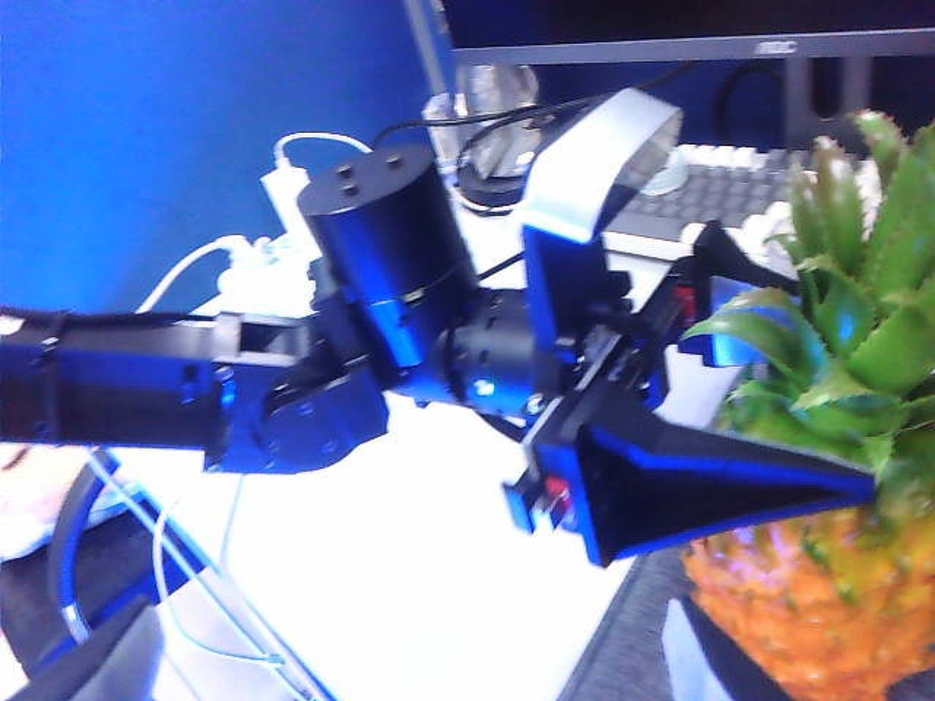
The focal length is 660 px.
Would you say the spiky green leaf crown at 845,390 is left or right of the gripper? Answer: right
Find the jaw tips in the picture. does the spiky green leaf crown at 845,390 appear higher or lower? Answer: higher
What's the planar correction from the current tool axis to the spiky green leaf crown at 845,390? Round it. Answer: right by 12cm / down by 4cm
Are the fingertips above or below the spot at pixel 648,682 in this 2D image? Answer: above
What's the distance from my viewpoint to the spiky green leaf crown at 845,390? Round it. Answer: 20cm
